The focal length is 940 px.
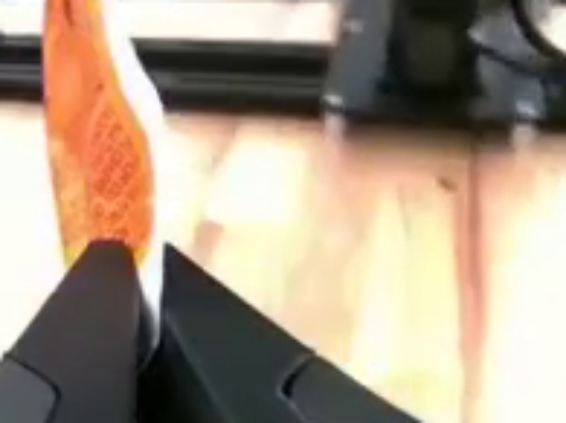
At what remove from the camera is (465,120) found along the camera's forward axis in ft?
1.96

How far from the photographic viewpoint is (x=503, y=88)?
23.87 inches

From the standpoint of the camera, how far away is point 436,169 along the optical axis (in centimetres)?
57.8

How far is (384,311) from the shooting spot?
48.0 cm

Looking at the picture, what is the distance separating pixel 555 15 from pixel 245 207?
309 millimetres

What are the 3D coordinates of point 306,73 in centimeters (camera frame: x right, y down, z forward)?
(1.3, -9.3, 64.9)

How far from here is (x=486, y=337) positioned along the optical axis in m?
0.47

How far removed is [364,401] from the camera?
0.07 metres

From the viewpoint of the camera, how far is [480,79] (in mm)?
610

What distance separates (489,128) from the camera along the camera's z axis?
1.984 ft

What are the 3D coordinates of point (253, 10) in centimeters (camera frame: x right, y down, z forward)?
(-2.4, -16.0, 75.1)

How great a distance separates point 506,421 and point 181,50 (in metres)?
0.36

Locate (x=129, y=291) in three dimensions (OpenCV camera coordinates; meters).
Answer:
(-0.015, 0.008, 0.089)

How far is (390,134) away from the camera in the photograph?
1.996 ft
